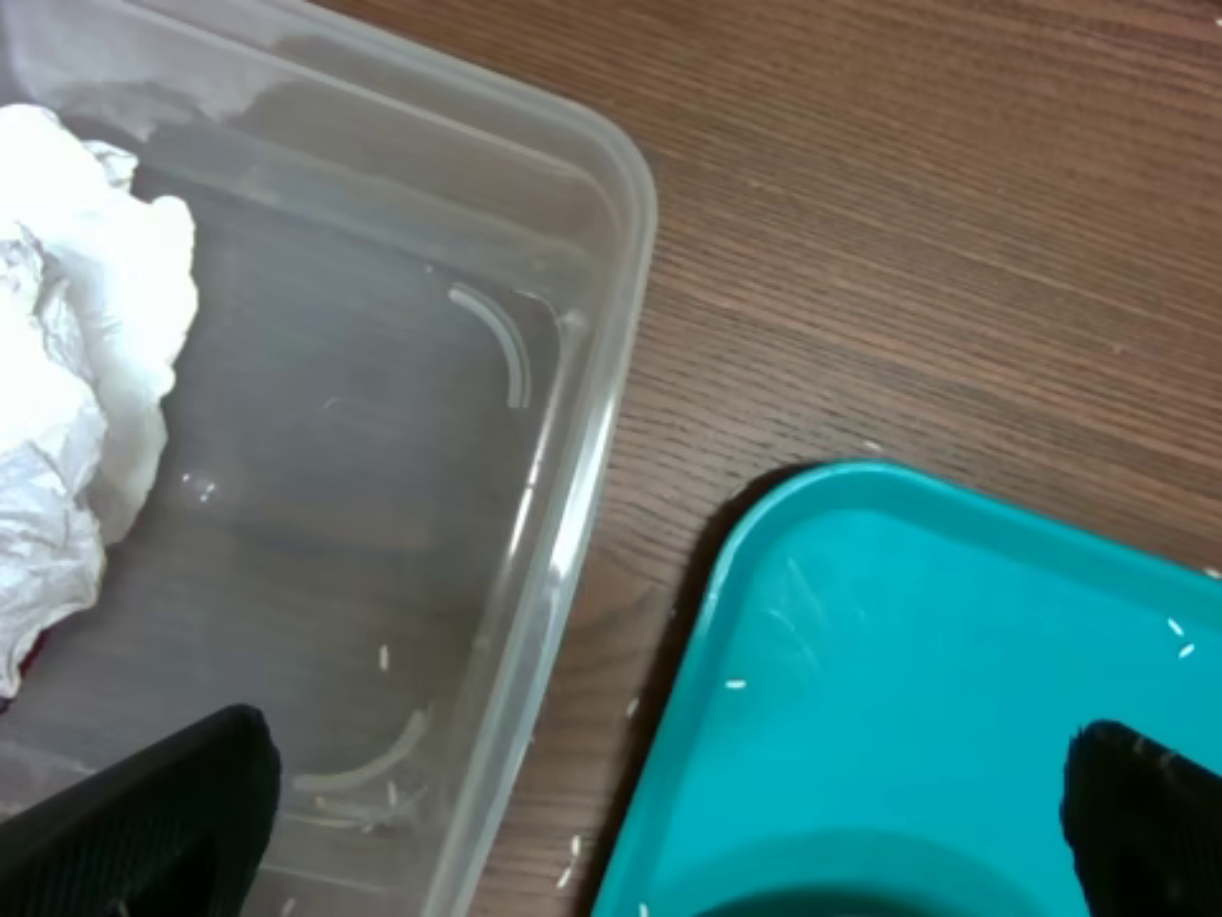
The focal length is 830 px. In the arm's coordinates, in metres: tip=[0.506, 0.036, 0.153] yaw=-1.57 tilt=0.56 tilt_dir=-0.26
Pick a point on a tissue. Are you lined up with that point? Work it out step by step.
Tissue: at (24, 268)
Where the gripper would land: (586, 616)
Error right in the image ≈ -0.128 m
Error up in the image ≈ 0.082 m
Image right, in the arm's axes = (cos(yaw), sin(yaw)) = (cos(-1.57), sin(-1.57)) = (0.001, -1.000)
Image up, in the arm's axes = (-sin(yaw), cos(yaw)) = (1.000, 0.001)
Move = error right × image right + error up × image up = -0.128 × (0.001, -1.000) + 0.082 × (1.000, 0.001) = (0.082, 0.128) m
New position = tip + move = (0.506, 0.036) + (0.082, 0.128) = (0.588, 0.164) m
Length of the move = √(0.082² + 0.128²) = 0.152 m
Lined up (within 0.02 m)? 0.152 ≥ 0.02, so no
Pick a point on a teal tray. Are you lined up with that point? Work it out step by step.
Teal tray: at (930, 627)
Where the gripper would land: (586, 616)
Error right in the image ≈ 0.109 m
Error up in the image ≈ -0.004 m
Image right, in the arm's axes = (cos(yaw), sin(yaw)) = (cos(-1.57), sin(-1.57)) = (0.001, -1.000)
Image up, in the arm's axes = (-sin(yaw), cos(yaw)) = (1.000, 0.001)
Move = error right × image right + error up × image up = 0.109 × (0.001, -1.000) + (-0.004) × (1.000, 0.001) = (-0.004, -0.109) m
New position = tip + move = (0.506, 0.036) + (-0.004, -0.109) = (0.502, -0.073) m
Length of the move = √((-0.004)² + (-0.109)²) = 0.109 m
Lined up (within 0.02 m)? 0.109 ≥ 0.02, so no
